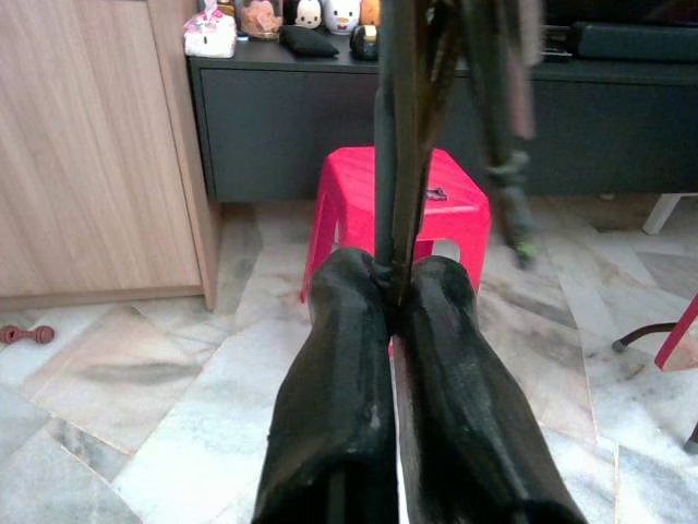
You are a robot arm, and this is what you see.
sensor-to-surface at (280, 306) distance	45.4 inches.
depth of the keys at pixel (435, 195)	31.1 inches.
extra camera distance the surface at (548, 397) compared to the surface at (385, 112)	36.5 inches.
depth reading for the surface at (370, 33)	38.9 inches.
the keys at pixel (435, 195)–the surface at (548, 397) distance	22.1 inches.
